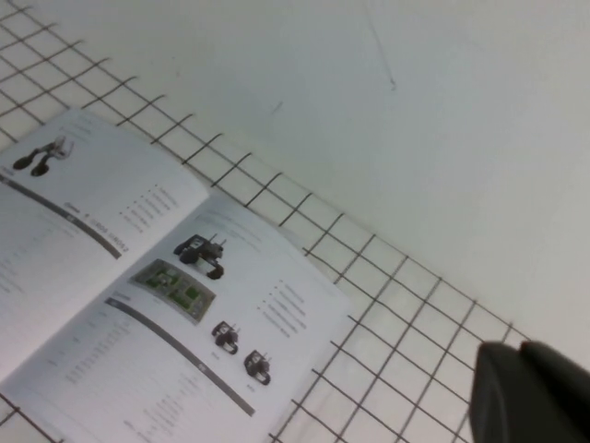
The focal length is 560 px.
[request] Estimate the camera's range to the spot at pixel [340, 137]. Round it. Don't use digits.
[reply] Sixty-one centimetres
[request] Taking depth into account, what's the distance between the book at [139, 305] and the spot at pixel [325, 96]? Round it. Don't use digits.
[reply] Twenty-eight centimetres
[request] How far is it from the spot at pixel [340, 137] over to the spot at pixel [419, 125]? Round it. Don't use digits.
[reply] Ten centimetres
[request] How far is the spot at pixel [419, 125] from me, looking through this camera? Round it. Don't use digits.
[reply] Fifty-four centimetres
[request] Quick one: depth of the book at [139, 305]? Round it. Don't use digits.
[reply] Fifty-three centimetres
[request] Find the distance between the spot at pixel [325, 96] and the camera. Round it. Don't use digits.
[reply] Fifty-eight centimetres
[request] Find the depth of the spot at pixel [429, 17]. Round it. Don't use digits.
[reply] Forty-six centimetres
